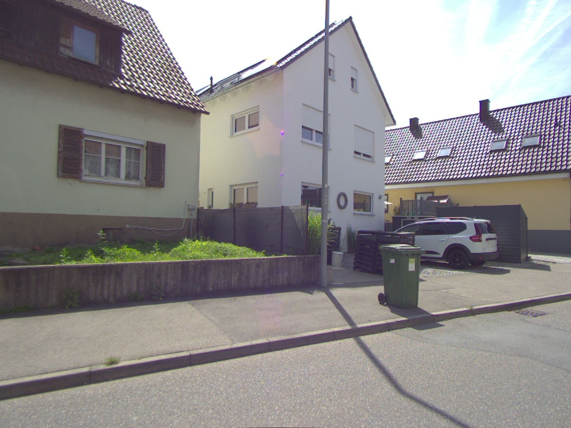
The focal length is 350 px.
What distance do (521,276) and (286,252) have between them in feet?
21.5

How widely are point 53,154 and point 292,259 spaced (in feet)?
21.9

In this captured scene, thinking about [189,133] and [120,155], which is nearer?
[120,155]

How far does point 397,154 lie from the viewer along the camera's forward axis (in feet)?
79.9

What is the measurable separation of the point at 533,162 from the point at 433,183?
516 centimetres

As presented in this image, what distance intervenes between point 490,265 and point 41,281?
41.2 ft

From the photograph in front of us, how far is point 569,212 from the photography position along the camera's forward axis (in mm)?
17250

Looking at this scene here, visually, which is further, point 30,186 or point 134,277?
point 30,186

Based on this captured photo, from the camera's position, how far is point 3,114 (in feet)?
27.1

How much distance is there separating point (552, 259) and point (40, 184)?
16.8 m

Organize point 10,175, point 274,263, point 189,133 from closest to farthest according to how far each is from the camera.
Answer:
point 274,263, point 10,175, point 189,133

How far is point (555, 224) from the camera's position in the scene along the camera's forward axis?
17.5 metres

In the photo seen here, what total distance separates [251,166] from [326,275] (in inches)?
260

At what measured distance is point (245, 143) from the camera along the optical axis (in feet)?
46.0

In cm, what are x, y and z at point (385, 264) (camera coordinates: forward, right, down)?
(639, 182, 88)

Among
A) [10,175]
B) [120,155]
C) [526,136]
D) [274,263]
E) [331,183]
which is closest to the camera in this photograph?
[274,263]

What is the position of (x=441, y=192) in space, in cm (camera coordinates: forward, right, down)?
(2115, 930, -125)

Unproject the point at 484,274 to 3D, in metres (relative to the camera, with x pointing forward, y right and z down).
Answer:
(10.07, 5.67, 1.65)

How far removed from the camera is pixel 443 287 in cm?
811

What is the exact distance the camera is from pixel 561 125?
18.9m

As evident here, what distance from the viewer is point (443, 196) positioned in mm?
19733

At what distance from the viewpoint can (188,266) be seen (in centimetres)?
688

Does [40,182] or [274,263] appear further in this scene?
[40,182]
